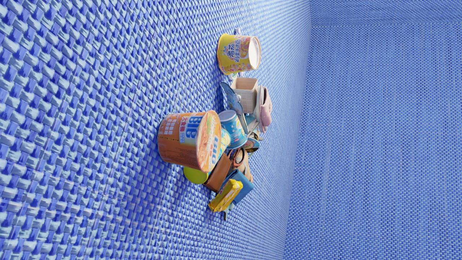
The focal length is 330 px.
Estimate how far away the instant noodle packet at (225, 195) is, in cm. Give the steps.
Edge pixels: (238, 181), (212, 211)
True size ≈ 13.5 cm
Size in the image = √((238 - 212)² + (211 - 181)²) = 40 px
Depth = focal length × true size / size in the image = 330 × 13.5 / 40 = 111.4 cm
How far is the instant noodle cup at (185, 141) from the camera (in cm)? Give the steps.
Edge pixels: (157, 141), (220, 141)
True size ≈ 15.3 cm
Size in the image = 220 - 157 = 63 px
Depth = focal length × true size / size in the image = 330 × 15.3 / 63 = 80.1 cm
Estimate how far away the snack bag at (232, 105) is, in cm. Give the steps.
Edge pixels: (227, 84), (246, 134)
True size ≈ 18.4 cm
Size in the image = √((246 - 227)² + (134 - 84)²) = 53 px
Depth = focal length × true size / size in the image = 330 × 18.4 / 53 = 114.6 cm
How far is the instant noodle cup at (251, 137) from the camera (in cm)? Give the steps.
Edge pixels: (251, 115), (249, 152)
True size ≈ 14.5 cm
Size in the image = √((251 - 249)² + (152 - 115)²) = 37 px
Depth = focal length × true size / size in the image = 330 × 14.5 / 37 = 129.3 cm
